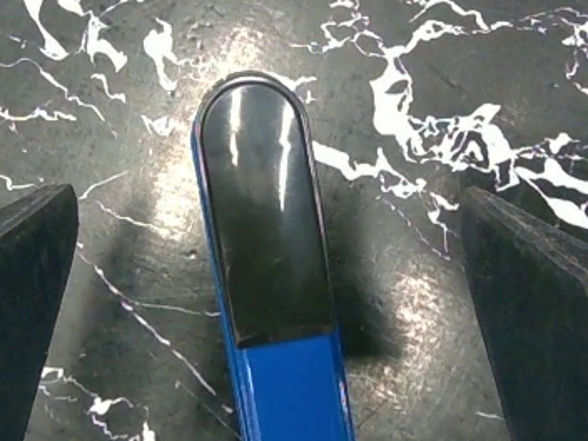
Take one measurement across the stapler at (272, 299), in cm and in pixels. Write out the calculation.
Physical span ~ 2.7 cm
Opposite edges: (219, 308), (333, 290)
Apparent span = sqrt((333 - 219)**2 + (308 - 290)**2) = 115 px
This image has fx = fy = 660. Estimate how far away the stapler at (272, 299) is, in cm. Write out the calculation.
Distance = focal length * physical span / apparent span = 660 * 2.7 / 115 = 15.5 cm
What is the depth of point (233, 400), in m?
0.201
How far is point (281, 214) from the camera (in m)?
0.151
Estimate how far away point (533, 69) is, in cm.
22.0
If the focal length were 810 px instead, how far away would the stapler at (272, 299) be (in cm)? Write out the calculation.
Distance = focal length * physical span / apparent span = 810 * 2.7 / 115 = 19.0 cm
